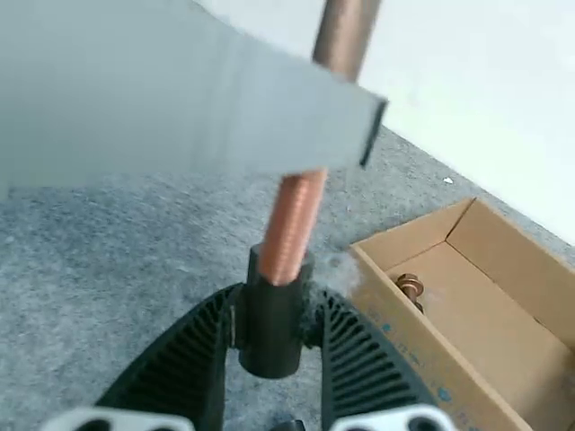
- how far between the black sleeve at (270,334) and the spot at (358,316)
- 25 mm
- Determine whether the black sleeve at (270,334) or the spot at (79,310) is closer to the camera.
- the black sleeve at (270,334)
- Can you tell how far the spot at (126,379) is from the camera?
- 82 mm
- Estimate, in the real 3D scene, the distance from the spot at (343,387) to the spot at (361,352).
- 11 mm
- Out of the spot at (310,261) and the spot at (343,387), which one is the farther away?
- the spot at (310,261)
- How far does the camera sit from the spot at (348,347)?
- 96 mm
- Give the depth of the spot at (361,352) relative to the camera.
- 94 mm
- What's the distance to the spot at (358,316) from the camera position?
- 106 mm
